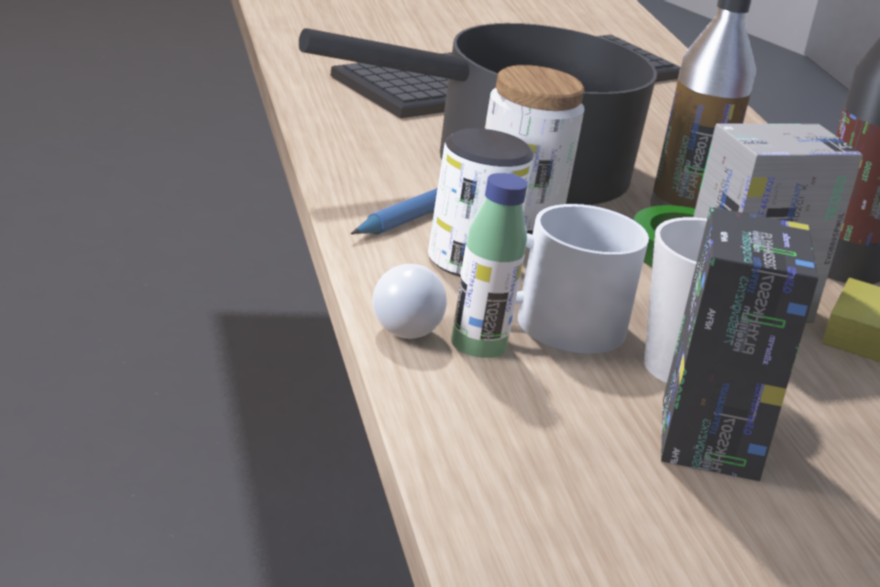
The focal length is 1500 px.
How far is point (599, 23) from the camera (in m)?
1.993
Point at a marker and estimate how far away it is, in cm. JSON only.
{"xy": [398, 214], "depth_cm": 131.8}
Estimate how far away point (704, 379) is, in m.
1.014
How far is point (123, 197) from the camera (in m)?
2.781
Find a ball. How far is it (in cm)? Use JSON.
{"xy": [410, 301], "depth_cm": 111.8}
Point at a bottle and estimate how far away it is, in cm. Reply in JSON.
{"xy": [491, 270], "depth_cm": 110.9}
